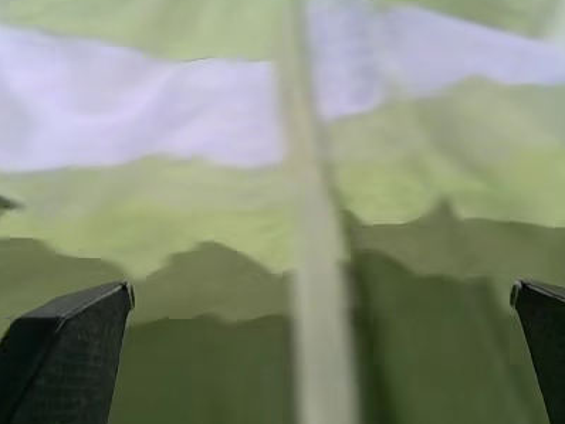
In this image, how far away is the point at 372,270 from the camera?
0.194m

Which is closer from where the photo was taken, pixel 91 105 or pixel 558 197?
pixel 558 197

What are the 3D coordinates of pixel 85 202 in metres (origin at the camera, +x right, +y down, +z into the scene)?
(-0.079, -0.004, 0.225)

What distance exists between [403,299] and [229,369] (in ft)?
0.204

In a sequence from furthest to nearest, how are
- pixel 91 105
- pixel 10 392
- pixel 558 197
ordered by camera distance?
pixel 91 105, pixel 558 197, pixel 10 392

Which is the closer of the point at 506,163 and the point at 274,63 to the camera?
the point at 506,163

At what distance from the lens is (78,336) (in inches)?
3.02

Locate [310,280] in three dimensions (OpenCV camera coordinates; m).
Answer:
(0.009, 0.023, 0.192)

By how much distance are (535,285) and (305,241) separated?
117 mm

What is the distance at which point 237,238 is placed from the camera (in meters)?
0.209

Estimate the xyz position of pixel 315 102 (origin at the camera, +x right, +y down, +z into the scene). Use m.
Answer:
(0.017, -0.056, 0.293)

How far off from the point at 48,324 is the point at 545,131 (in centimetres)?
22.0

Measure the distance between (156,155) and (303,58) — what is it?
11.1 cm

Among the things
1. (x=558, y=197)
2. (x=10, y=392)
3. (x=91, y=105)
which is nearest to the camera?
(x=10, y=392)

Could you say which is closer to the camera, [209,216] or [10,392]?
[10,392]

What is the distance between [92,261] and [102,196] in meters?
0.046

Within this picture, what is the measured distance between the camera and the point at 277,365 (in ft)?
0.526

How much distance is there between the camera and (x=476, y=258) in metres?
0.199

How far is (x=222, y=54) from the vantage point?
323 mm

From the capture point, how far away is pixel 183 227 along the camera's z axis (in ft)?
0.694

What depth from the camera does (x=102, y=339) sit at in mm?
87

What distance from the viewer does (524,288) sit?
0.100 m

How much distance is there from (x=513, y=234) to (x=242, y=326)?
108 millimetres
